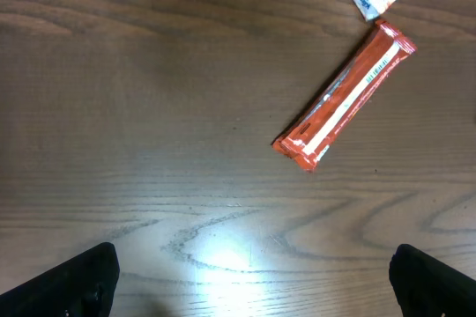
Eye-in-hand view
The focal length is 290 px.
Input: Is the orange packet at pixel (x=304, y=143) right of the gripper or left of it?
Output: Right
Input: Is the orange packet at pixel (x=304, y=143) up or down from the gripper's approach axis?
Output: Down
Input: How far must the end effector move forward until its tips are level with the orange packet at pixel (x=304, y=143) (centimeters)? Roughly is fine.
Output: Approx. 20 cm
